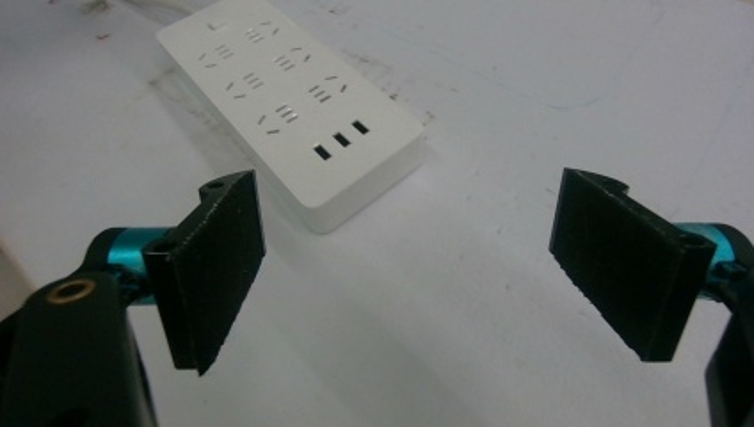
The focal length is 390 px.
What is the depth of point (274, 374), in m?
0.190
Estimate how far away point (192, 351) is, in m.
0.076
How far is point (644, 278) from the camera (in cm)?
7.7
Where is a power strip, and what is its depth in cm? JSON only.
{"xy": [290, 102], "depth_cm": 24.0}
